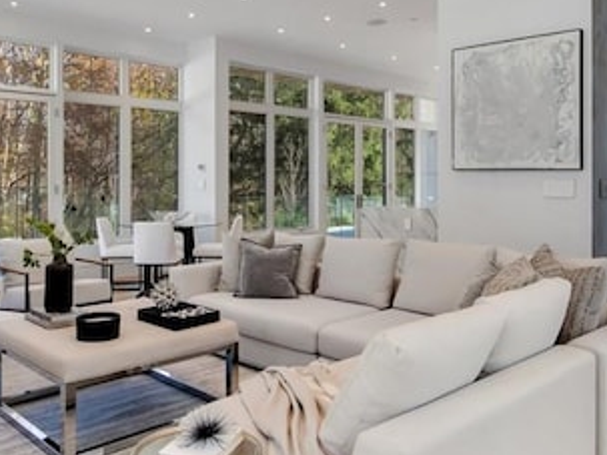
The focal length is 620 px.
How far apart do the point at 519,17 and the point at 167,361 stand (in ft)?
12.6

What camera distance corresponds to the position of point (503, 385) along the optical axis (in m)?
2.24

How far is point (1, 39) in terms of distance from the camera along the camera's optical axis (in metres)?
6.78

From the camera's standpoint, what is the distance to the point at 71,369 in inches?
115

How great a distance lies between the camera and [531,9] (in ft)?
16.2

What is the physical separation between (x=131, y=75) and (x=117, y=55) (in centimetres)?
35

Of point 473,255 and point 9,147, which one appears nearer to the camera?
point 473,255

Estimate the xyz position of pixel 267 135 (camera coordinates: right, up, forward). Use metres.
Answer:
(-0.56, 1.41, 9.23)

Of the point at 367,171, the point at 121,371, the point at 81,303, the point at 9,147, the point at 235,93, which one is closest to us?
the point at 121,371

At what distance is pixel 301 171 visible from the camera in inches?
387

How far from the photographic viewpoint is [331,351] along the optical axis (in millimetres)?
3752

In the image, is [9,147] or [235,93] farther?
[235,93]

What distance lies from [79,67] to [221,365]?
4.89m

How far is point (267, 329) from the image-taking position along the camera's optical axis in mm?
4096

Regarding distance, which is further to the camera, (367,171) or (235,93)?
(367,171)

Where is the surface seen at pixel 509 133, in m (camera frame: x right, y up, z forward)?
(1.68, 0.79, 5.13)

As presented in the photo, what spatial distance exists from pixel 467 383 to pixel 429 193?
10.2 m

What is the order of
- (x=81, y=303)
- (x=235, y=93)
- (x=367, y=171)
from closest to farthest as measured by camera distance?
1. (x=81, y=303)
2. (x=235, y=93)
3. (x=367, y=171)

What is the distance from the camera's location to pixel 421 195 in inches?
477

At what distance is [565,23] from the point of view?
15.6ft

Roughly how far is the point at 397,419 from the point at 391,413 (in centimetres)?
3

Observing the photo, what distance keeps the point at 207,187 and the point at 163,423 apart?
540 centimetres

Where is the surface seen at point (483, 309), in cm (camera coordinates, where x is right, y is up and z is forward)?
(63, -28, 229)
